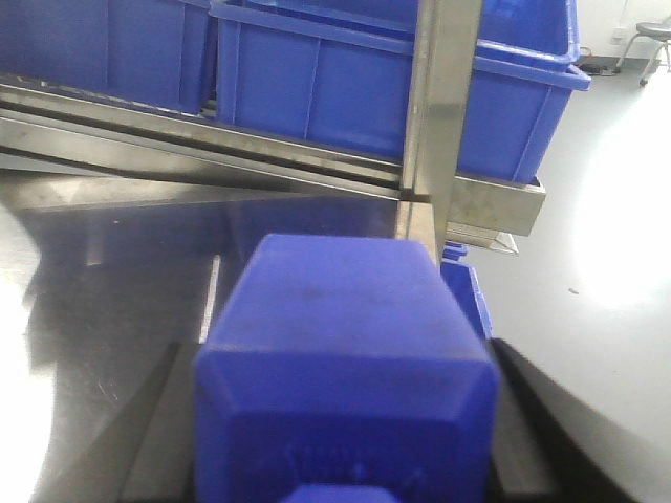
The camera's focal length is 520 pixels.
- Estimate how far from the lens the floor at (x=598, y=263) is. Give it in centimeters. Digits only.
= 198.8
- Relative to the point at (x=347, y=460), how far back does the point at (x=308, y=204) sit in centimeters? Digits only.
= 55.6
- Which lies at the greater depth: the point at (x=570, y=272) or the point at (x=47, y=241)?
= point at (x=570, y=272)
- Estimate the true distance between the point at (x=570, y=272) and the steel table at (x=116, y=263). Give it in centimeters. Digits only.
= 179.5
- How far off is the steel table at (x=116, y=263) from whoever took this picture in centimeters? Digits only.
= 49.6
